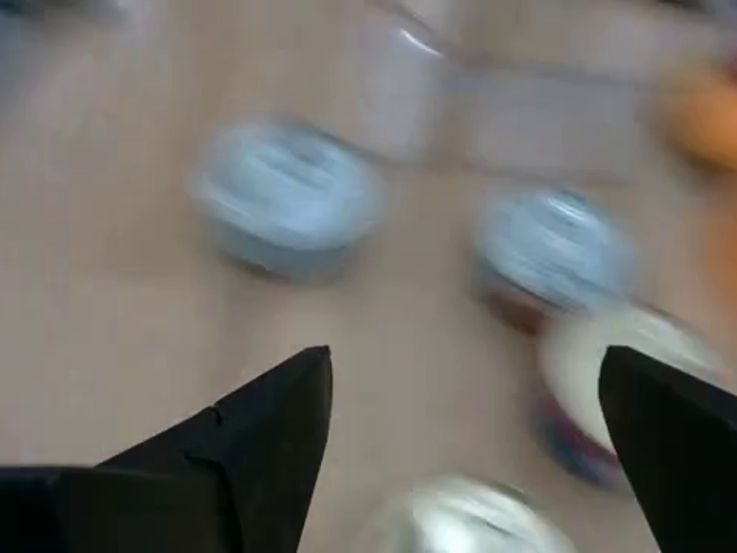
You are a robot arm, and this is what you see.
Input: Gripper aimed at the lid at (287, 183), within 3 cm?
Options: No | Yes
Output: No
Input: Is the tin can at (630, 324) positioned to the left or right of the gripper in this frame?
Options: right | left
Output: right
Input: How far ahead, along the approach direction, is the tin can at (630, 324) from the gripper fingers?
Options: 23.9 cm | 11.5 cm
Output: 11.5 cm
Input: How much farther forward along the gripper's axis is the lid at (287, 183) than the fingertips?
Options: 16.0 cm | 8.4 cm | 4.4 cm | 30.6 cm
Output: 16.0 cm
